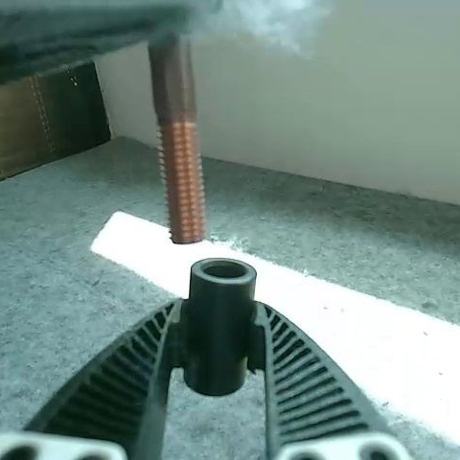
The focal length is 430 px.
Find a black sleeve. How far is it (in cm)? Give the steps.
Pixel: (222, 321)
Endpoints: (214, 258), (224, 394)
Size in the image = sqrt((224 - 214)^2 + (394 - 258)^2) = 136 px
True size ≈ 3.8 cm
Depth = focal length * true size / size in the image = 430 * 3.8 / 136 = 12.0 cm
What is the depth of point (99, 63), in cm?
71.0
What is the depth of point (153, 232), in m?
0.459
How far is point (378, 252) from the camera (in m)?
0.387
